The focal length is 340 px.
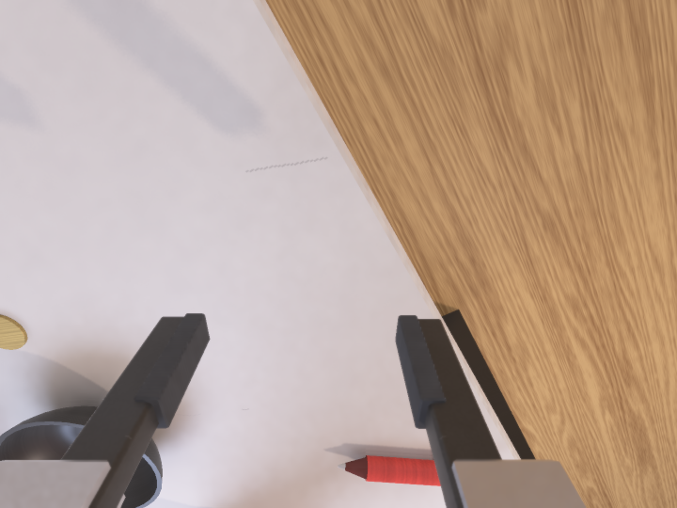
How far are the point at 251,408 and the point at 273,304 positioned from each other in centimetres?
9.0

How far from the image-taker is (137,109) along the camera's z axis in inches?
5.61

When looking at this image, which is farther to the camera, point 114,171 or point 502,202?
point 502,202

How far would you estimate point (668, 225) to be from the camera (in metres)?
0.829

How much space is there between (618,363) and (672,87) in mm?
786

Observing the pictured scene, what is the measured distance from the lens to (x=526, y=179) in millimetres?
776

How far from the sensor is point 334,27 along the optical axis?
25.24 inches

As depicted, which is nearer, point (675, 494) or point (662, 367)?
point (662, 367)

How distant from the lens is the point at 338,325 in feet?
0.643

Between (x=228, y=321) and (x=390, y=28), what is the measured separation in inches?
26.21

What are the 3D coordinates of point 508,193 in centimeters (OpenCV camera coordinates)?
(39.7, -14.2, 79.2)

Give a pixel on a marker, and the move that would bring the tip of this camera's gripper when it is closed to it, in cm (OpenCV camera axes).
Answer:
(394, 470), offset (5.3, 12.8, 11.8)

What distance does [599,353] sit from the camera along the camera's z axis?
3.362ft

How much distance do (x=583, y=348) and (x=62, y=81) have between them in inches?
50.05

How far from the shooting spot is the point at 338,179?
0.156 metres

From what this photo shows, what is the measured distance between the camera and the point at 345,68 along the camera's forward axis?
0.672m

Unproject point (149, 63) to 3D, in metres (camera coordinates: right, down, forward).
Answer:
(-0.075, -0.076, 0.134)

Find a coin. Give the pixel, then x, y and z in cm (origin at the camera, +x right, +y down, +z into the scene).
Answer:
(11, 334), at (-19.0, 4.7, 19.7)

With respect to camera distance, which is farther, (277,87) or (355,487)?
(355,487)
